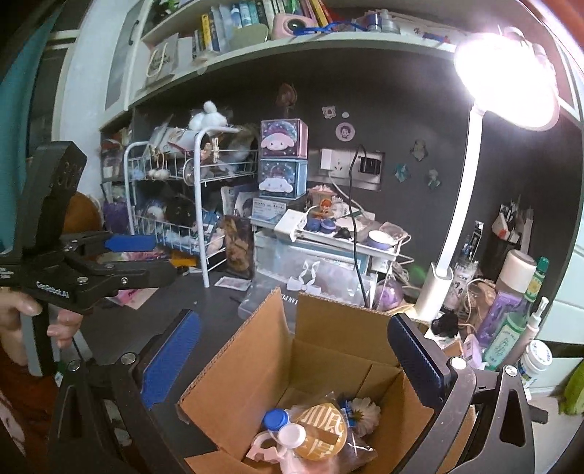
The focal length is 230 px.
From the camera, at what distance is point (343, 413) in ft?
0.717

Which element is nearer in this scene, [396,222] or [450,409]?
[450,409]

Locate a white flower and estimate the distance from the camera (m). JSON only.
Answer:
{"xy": [363, 408], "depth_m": 0.212}

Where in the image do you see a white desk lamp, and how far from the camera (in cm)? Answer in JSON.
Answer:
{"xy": [451, 234], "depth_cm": 33.0}

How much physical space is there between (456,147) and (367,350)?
0.492 metres

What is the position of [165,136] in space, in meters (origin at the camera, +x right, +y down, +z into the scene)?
(-0.322, -0.288, 0.460)

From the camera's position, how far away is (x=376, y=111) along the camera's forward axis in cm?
44.0

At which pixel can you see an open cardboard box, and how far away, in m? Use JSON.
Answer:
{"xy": [321, 361], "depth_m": 0.236}

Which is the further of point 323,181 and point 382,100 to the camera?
point 323,181

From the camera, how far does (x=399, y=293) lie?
42.7 centimetres

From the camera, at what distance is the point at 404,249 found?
1.710 ft

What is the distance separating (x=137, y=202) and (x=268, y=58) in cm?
57.8

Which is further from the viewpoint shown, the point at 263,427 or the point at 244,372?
the point at 263,427

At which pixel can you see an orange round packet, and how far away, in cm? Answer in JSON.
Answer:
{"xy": [321, 434], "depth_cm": 17.4}

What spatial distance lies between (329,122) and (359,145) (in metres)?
0.098

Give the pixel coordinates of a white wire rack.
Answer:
(175, 204)

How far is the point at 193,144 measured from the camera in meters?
0.380

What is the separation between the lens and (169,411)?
0.708 ft

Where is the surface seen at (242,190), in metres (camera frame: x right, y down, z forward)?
(-0.128, -0.153, 0.562)

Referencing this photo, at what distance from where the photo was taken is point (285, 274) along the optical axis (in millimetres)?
430

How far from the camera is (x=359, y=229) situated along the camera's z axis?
0.432 meters

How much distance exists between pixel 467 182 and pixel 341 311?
12.16 inches
